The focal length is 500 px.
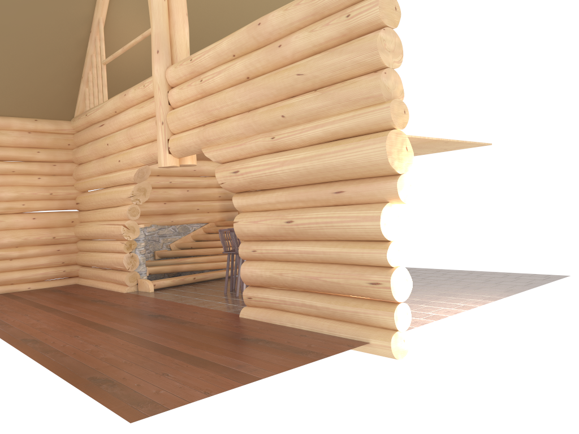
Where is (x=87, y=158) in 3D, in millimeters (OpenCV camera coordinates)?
(-5151, -1495, 12814)

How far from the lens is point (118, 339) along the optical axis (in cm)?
676

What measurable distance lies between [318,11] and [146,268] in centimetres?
746

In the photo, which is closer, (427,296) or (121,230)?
(427,296)

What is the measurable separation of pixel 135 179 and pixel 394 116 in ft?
22.4

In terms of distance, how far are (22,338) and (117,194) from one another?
4.91 meters

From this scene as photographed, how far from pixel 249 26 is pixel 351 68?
7.33ft

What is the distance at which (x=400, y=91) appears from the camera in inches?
234

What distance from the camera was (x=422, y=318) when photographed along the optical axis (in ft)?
22.9

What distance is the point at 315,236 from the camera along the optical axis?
6638 millimetres

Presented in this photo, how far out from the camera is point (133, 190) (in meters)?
11.0

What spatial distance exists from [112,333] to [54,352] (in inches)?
39.9

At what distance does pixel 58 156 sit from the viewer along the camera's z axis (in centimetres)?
1322

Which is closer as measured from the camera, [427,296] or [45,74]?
[427,296]

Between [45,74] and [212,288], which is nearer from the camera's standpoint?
[212,288]

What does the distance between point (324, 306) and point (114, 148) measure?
721 centimetres

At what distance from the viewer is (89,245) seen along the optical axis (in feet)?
42.0

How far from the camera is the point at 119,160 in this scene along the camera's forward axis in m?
11.2

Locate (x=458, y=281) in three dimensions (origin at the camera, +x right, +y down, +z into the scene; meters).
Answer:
(3.41, 1.30, 10.14)

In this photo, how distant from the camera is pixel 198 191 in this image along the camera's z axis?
45.7ft

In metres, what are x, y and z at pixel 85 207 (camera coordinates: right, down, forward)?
(-5.38, -0.25, 13.24)

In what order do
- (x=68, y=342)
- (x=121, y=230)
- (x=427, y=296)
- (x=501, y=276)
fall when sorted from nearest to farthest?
(x=68, y=342), (x=427, y=296), (x=501, y=276), (x=121, y=230)

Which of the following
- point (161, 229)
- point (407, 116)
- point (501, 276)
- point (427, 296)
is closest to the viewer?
point (407, 116)
